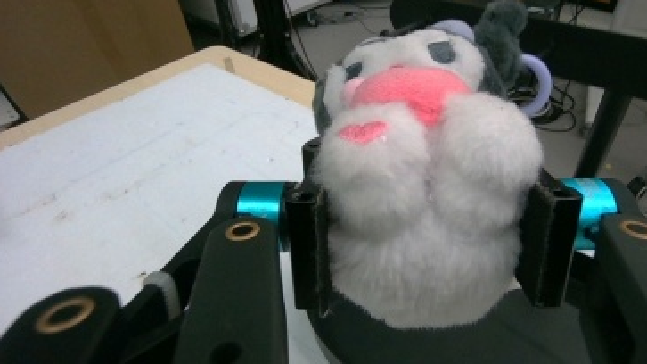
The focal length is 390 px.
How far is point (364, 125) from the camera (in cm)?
8.5
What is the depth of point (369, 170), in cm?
7.9
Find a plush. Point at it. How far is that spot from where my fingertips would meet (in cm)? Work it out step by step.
Where the fingertips would meet: at (404, 171), depth ~ 11.2 cm
Plush: at (428, 163), depth ~ 8.3 cm
Ahead = object depth - fingertip depth = 8.3 - 11.2 = -2.9 cm
Right of the fingertips ~ 0.3 cm
Down from the fingertips ~ -0.4 cm
Straight-line distance = sqrt(ahead**2 + right**2 + down**2) = sqrt((-2.9)**2 + 0.3**2 + (-0.4)**2) = 2.9 cm
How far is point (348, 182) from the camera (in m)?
0.081
